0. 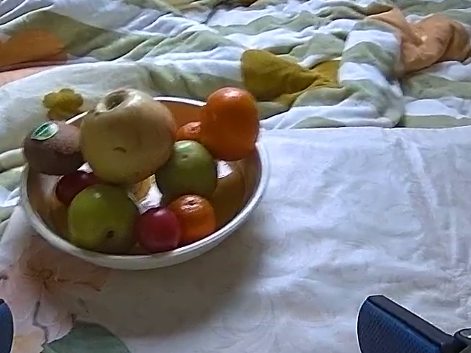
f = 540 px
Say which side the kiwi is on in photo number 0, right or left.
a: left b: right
a
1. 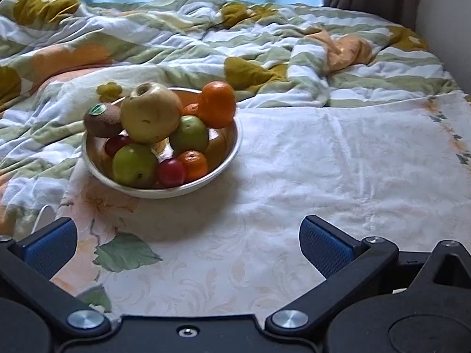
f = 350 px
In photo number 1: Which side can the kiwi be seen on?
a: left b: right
a
